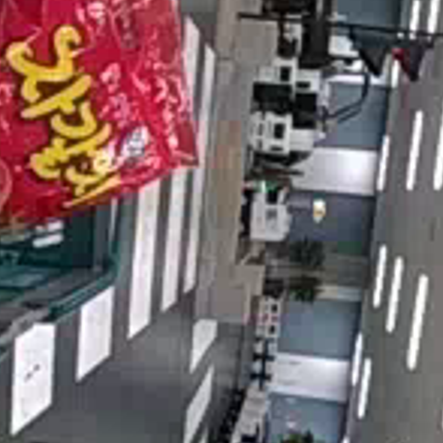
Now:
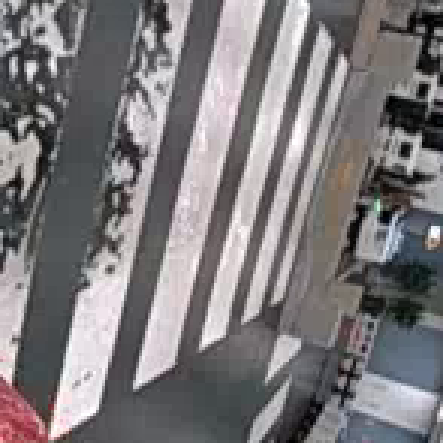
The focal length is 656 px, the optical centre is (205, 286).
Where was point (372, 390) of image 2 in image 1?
[287, 368]
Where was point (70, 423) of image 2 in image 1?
[29, 414]
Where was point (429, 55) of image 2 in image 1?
[285, 39]
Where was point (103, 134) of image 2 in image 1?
hidden
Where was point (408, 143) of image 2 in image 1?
[280, 124]
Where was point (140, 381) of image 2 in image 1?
[82, 372]
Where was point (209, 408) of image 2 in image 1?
[146, 397]
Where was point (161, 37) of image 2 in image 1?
hidden
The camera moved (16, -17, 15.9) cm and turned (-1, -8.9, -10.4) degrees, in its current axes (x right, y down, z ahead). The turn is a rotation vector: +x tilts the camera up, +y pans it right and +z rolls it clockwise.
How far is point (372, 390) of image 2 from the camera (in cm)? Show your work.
In image 1: (287, 368)
Lens distortion: small
Without the rotation = (287, 368) rotated by (1, 8.9, 10.4) degrees = (377, 382)
Parallax in y = 382 - 390 = -8 px, too small to triangulate
Estimated depth ≈ 1469.3 cm
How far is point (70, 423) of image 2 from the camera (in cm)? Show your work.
In image 1: (29, 414)
Lens distortion: small
Without the rotation = (29, 414) rotated by (1, 8.9, 10.4) degrees = (116, 375)
Parallax in y = 375 - 423 = -48 px
Pixels from centre = 375 - 286 = 89 px
Depth = (focal length · move down - pixels from centre · move ahead) / parallax = (656 · (-17) - 89 · 15.9) / (-48) = (-11152 - 1415.1) / (-48) = -12567.1 / (-48) = 261.8 cm
